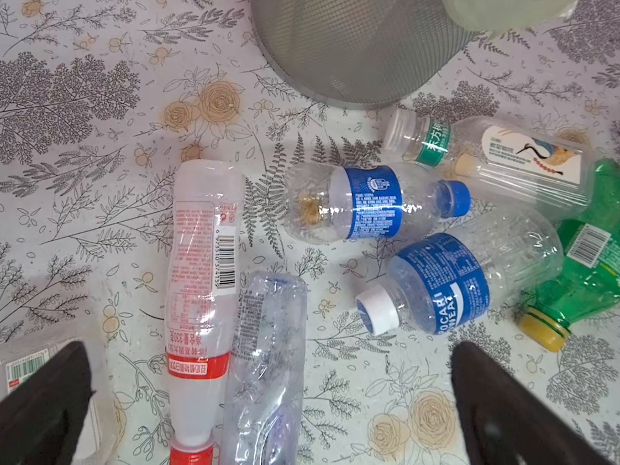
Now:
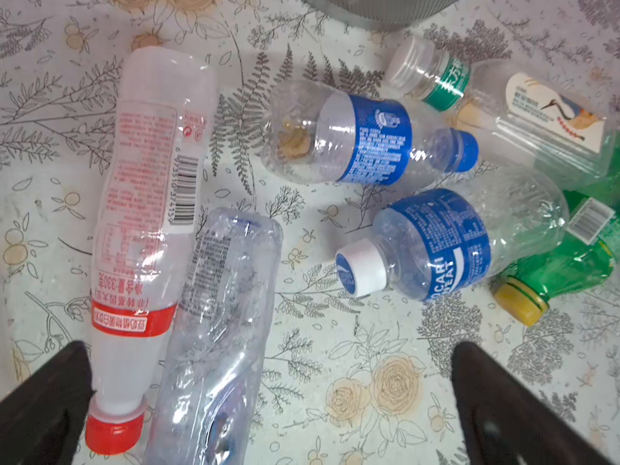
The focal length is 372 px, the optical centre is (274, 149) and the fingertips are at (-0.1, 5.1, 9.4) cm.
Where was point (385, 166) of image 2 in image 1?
[383, 222]
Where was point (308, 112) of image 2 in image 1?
[321, 185]
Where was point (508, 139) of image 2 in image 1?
[493, 183]
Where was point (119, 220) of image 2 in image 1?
[181, 289]
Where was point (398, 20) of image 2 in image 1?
[385, 99]
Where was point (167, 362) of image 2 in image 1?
[227, 404]
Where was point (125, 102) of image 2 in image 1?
[178, 201]
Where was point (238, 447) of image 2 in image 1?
out of view
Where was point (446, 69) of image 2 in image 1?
[428, 132]
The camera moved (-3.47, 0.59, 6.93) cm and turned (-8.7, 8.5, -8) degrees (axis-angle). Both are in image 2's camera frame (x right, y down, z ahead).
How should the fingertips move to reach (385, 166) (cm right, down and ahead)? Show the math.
Match in image 1: (383, 222)
Lens distortion: small
With the camera's turn undone = (383, 222) rotated by (8.7, -8.5, 8) degrees = (317, 173)
Parallax in x = 317 − 385 = -68 px
Pixels from centre = 317 − 274 = 43 px
Depth = (focal length × move right − pixels from centre × move ahead) / parallax = (372 × (-3.47) − 43 × 6.93) / (-68) = (-1290.84 − 297.99) / (-68) = -1588.83 / (-68) = 23.4 cm
Right of the camera = (x − centre x) × depth / focal length = (385 − 274) × 23.4 / 372 = 7.0 cm
Down from the camera = (y − centre y) × depth / focal length = (166 − 149) × 23.4 / 372 = 1.1 cm
From the fingertips = (right, down, depth) − fingertips = (7.0, 1.1, 23.4) − (-0.1, 5.1, 9.4) = (7.1, -4.0, 14.0) cm
If I closed now, would that point be between the fingertips? no
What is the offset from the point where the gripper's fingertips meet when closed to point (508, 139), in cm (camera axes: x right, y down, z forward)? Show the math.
Match in image 1: (493, 183)
Lens distortion: small
With the camera's turn undone = (493, 183) rotated by (8.7, -8.5, 8) degrees = (421, 150)
Parallax in x = 421 − 508 = -87 px
Pixels from centre = 421 − 274 = 147 px
Depth = (focal length × move right − pixels from centre × move ahead) / parallax = (372 × (-3.47) − 147 × 6.93) / (-87) = (-1290.84 − 1018.71) / (-87) = -2309.55 / (-87) = 26.5 cm
Right of the camera = (x − centre x) × depth / focal length = (508 − 274) × 26.5 / 372 = 16.7 cm
Down from the camera = (y − centre y) × depth / focal length = (139 − 149) × 26.5 / 372 = -0.7 cm
From the fingertips = (right, down, depth) − fingertips = (16.7, -0.7, 26.5) − (-0.1, 5.1, 9.4) = (16.8, -5.8, 17.1) cm
If I closed now, would that point be between the fingertips? no
